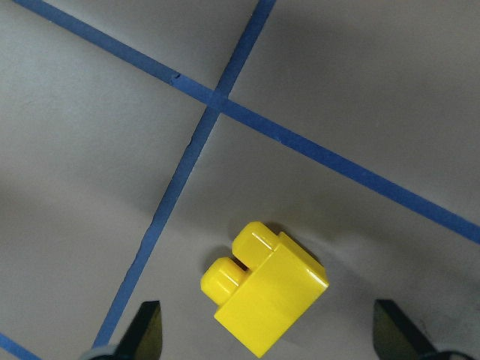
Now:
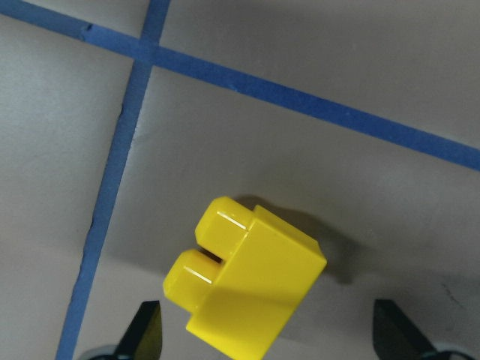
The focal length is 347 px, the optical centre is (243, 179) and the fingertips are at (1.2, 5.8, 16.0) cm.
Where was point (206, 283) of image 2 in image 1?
[234, 285]
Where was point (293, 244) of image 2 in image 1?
[306, 267]
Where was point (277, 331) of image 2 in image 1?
[285, 331]
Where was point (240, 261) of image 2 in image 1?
[263, 273]
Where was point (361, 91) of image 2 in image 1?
[377, 158]
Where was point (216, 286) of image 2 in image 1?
[241, 289]
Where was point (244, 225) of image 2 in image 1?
[271, 246]
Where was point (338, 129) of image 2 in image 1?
[355, 184]
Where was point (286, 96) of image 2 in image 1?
[318, 152]
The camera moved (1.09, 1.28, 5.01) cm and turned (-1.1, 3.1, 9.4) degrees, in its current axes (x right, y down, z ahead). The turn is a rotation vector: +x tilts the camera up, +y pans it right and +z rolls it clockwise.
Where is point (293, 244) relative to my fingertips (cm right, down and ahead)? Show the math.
Match in image 1: (306, 267)
Lens distortion: small
With the camera's turn undone = (306, 267) rotated by (1.1, -3.1, -9.4) degrees = (299, 249)
Shift in x = 299 − 293 = 6 px, too small to triangulate
Depth ≈ 14.6 cm
Right of the camera = (x − centre x) × depth ÷ focal length = (293 − 243) × 14.6 ÷ 347 = 2.1 cm
Down from the camera = (y − centre y) × depth ÷ focal length = (244 − 179) × 14.6 ÷ 347 = 2.7 cm
From the fingertips = (right, down, depth) − fingertips = (2.1, 2.7, 14.6) − (1.2, 5.8, 16.0) = (0.9, -3.1, -1.4) cm
Would closing now pinch that exact spot? no
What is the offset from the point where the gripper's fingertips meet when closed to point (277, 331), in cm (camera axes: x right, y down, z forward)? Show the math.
Match in image 1: (285, 331)
Lens distortion: small
With the camera's turn undone = (285, 331) rotated by (1.1, -3.1, -9.4) degrees = (289, 315)
Shift in y = 315 − 331 = -16 px
Pixels from centre = 315 − 179 = 136 px
Depth = (focal length × move down − pixels from centre × move ahead) ÷ shift = (347 × 1.28 − 136 × 5.01) ÷ (-16) = (444.16 − 681.36) ÷ (-16) = -237.2 ÷ (-16) = 14.8 cm
Right of the camera = (x − centre x) × depth ÷ focal length = (277 − 243) × 14.8 ÷ 347 = 1.5 cm
Down from the camera = (y − centre y) × depth ÷ focal length = (331 − 179) × 14.8 ÷ 347 = 6.5 cm
From the fingertips = (right, down, depth) − fingertips = (1.5, 6.5, 14.8) − (1.2, 5.8, 16.0) = (0.3, 0.7, -1.2) cm
Would closing now pinch that exact spot? yes
